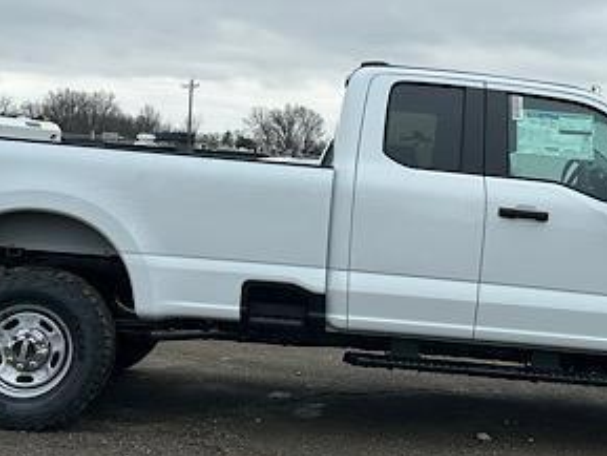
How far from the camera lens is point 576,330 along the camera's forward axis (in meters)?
6.15

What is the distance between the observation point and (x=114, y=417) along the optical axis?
7005 mm

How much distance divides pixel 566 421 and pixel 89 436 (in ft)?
10.1

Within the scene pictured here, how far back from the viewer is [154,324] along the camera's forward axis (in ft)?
22.3

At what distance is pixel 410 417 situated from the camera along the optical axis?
7277 mm

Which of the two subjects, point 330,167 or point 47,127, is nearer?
point 330,167

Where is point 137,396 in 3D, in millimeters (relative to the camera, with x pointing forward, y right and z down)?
(7672, -1113, 1135)

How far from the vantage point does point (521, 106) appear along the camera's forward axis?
20.8 feet

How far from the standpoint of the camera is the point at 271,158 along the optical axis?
22.6 ft

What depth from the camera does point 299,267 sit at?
20.7 ft

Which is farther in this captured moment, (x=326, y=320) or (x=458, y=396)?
(x=458, y=396)

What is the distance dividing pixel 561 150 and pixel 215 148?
2.27 metres

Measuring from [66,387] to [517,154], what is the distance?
2920 mm

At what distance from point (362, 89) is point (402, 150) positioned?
464 mm

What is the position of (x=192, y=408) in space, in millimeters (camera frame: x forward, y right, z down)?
(7333, -714, 1173)

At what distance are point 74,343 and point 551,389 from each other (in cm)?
383

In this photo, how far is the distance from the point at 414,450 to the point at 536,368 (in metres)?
0.85

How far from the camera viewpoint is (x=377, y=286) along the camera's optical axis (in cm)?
625

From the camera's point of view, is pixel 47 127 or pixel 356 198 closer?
pixel 356 198

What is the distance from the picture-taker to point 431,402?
777 centimetres

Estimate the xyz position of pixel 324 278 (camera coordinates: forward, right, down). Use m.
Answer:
(6.30, 0.12, 0.29)
